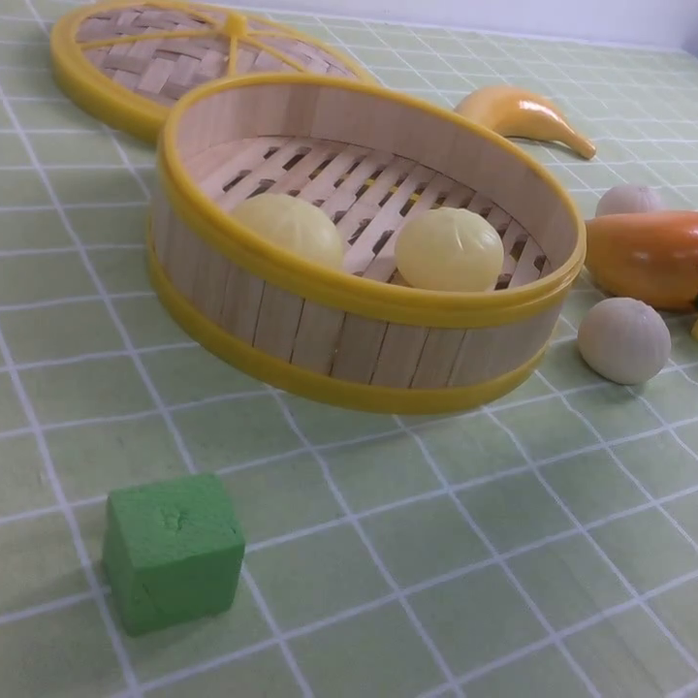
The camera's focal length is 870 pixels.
Confirm or deny: the basket at <375, 345> is wider than 0.083 meters.

yes

